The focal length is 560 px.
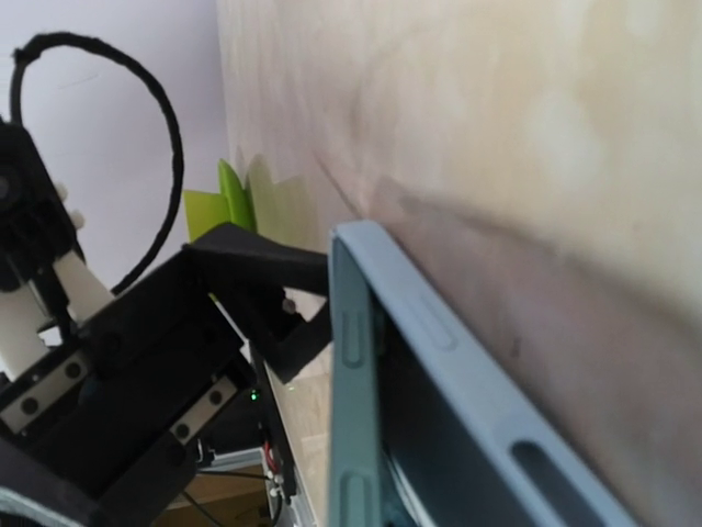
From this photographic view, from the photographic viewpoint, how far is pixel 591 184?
2.75 inches

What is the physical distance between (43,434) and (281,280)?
99mm

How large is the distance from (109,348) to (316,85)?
0.121 metres

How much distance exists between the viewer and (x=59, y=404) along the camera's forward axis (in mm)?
182

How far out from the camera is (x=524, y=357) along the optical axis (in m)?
0.092

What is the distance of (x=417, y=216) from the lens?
0.423 feet

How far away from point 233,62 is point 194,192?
0.397 ft

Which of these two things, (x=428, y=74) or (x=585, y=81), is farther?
(x=428, y=74)

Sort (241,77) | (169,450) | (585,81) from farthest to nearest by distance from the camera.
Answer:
(241,77) → (169,450) → (585,81)

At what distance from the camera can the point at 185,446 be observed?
195 mm

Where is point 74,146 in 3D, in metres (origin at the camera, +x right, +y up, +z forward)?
(-0.318, 0.137, 0.610)

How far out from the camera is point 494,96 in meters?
0.089

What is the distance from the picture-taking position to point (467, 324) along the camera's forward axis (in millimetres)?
112

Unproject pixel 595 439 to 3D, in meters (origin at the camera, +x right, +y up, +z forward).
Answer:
(0.037, -0.026, 0.076)

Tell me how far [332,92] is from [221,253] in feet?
0.223

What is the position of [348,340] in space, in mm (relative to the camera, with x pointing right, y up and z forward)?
(1, -14, 100)

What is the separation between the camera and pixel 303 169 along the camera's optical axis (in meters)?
0.246

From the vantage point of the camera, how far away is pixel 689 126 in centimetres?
5.3

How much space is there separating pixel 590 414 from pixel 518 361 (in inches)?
0.78

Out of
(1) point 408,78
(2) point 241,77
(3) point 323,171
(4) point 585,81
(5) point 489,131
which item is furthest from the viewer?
(2) point 241,77

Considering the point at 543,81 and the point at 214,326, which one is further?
the point at 214,326

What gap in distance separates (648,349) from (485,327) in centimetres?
4.3
